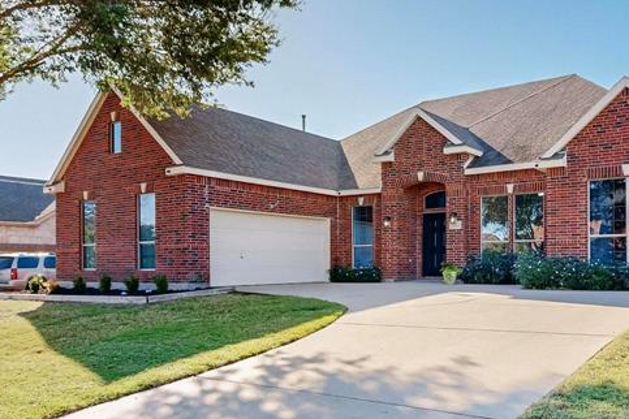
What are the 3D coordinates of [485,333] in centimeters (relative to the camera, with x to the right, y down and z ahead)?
(236, 173, 763)

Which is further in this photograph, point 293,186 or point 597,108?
point 293,186

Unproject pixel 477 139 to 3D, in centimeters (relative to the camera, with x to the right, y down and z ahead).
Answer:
(493, -202, 1727)

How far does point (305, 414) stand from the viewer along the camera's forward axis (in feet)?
15.6

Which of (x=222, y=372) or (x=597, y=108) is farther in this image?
(x=597, y=108)

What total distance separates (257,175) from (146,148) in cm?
310

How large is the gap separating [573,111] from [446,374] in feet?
45.3

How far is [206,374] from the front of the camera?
6.40 metres

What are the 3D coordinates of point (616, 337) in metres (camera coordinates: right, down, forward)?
(3.83, 1.64, 6.93)

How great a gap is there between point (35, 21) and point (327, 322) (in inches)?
360

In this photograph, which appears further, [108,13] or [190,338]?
[108,13]

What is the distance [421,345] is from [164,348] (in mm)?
3537

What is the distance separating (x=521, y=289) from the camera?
43.5 feet

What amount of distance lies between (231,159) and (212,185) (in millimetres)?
1450

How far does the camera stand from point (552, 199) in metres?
14.6

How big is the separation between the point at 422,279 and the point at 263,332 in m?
9.47

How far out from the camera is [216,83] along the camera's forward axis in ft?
44.7

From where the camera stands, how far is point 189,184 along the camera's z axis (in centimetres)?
1524

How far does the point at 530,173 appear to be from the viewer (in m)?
15.2

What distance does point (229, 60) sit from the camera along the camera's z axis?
42.4 feet

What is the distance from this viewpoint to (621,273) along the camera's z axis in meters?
12.9

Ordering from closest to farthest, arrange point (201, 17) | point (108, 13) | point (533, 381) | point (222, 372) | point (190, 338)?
1. point (533, 381)
2. point (222, 372)
3. point (190, 338)
4. point (108, 13)
5. point (201, 17)

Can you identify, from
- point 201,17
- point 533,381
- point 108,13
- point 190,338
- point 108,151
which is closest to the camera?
point 533,381
